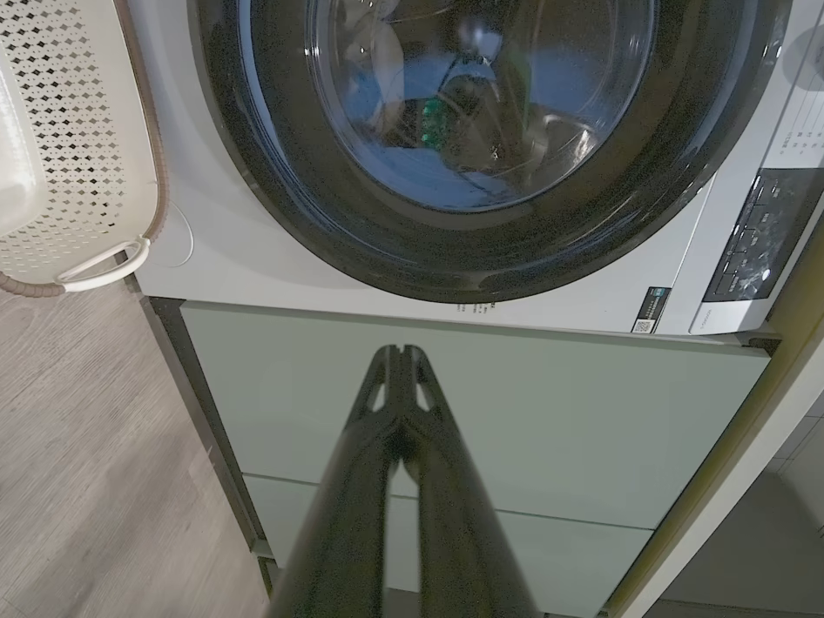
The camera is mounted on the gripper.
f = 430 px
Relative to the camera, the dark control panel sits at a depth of 0.417 m.
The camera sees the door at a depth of 0.463 m.
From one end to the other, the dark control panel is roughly 0.144 m.
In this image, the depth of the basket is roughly 0.449 m.
